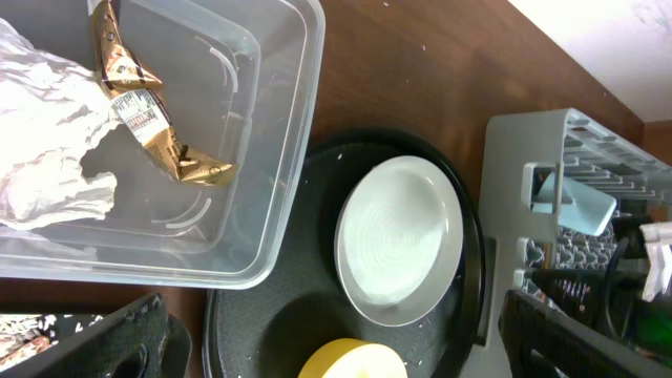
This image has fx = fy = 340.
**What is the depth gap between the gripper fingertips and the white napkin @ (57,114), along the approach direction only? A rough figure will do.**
About 13 centimetres, forward only.

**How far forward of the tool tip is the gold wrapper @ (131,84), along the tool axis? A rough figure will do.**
About 15 centimetres.

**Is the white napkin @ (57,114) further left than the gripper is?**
Yes.

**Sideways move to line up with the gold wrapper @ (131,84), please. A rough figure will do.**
That's 13 centimetres left.

